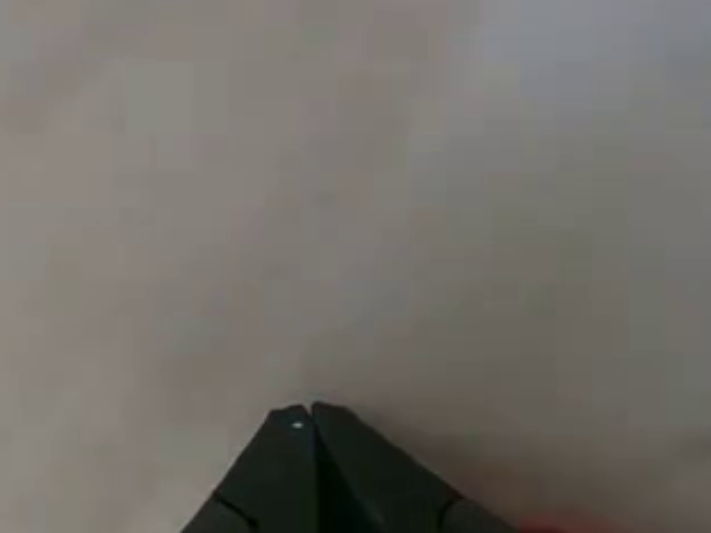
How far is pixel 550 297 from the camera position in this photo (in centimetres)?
9.1

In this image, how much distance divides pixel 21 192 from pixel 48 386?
27 mm

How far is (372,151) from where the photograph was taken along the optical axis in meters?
0.090

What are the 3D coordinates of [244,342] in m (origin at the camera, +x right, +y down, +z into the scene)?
(-0.014, 0.010, 0.094)

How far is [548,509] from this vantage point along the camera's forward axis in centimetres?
9.4

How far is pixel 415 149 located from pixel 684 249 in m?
0.032

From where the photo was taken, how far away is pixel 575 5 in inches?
3.42

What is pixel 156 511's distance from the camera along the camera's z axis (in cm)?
9.7

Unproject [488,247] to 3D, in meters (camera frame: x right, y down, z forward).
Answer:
(0.015, -0.002, 0.090)

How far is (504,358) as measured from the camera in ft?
0.301

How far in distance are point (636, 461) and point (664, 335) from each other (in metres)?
0.015

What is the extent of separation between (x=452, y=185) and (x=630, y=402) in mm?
33

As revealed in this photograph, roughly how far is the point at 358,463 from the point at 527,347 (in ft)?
0.081

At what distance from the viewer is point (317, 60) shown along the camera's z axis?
89mm

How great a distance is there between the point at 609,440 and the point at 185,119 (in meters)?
0.064

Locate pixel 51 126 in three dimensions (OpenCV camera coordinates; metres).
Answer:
(-0.040, -0.018, 0.092)

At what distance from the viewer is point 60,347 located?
0.096 m

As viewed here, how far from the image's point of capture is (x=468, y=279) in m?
0.091
